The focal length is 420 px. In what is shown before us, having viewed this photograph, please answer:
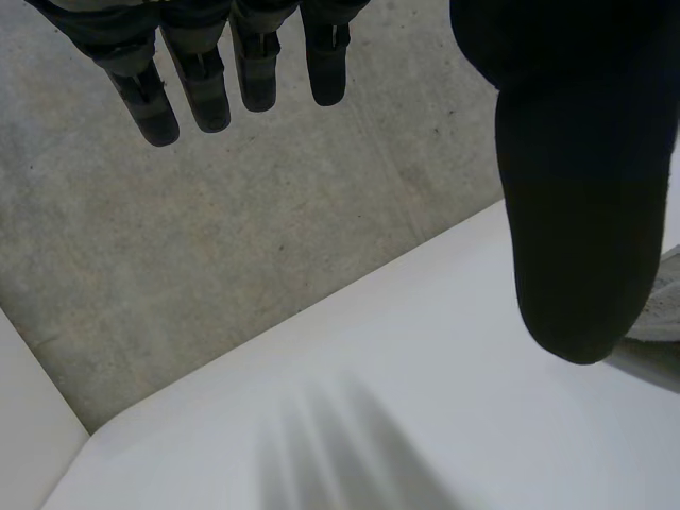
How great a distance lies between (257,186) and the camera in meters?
0.644

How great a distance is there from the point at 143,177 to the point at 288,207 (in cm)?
21.4

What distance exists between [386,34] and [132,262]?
522 millimetres

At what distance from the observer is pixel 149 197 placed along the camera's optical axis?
23.80 inches

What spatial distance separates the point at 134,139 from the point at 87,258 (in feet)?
0.608

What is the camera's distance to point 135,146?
583 mm

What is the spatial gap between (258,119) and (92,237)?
295 millimetres

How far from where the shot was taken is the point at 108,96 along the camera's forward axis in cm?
56.0

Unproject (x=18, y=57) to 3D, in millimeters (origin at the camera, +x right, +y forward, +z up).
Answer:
(-407, 523, 254)

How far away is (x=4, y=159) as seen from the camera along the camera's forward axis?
544 mm

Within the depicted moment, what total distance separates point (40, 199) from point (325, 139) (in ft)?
1.350

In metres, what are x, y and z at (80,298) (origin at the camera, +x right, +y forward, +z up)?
(-0.383, 0.608, -0.058)

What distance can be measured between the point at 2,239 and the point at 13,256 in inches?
1.01

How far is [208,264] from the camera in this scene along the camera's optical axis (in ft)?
2.128

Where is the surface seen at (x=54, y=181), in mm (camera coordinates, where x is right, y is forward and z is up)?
(-392, 566, 106)

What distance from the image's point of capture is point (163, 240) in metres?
0.624

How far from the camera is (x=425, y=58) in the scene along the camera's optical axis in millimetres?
671

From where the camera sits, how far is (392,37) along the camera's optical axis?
2.126 ft
